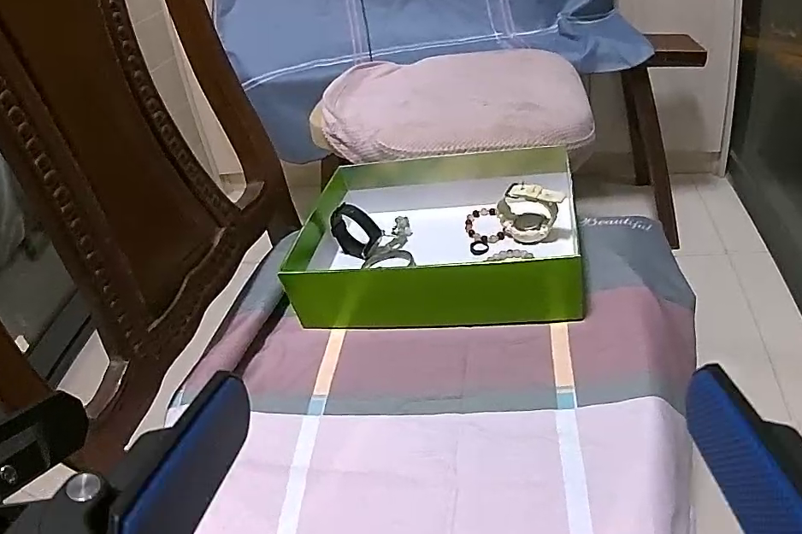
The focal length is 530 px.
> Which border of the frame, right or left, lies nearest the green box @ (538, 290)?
Right
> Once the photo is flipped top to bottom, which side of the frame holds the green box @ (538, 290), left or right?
Right
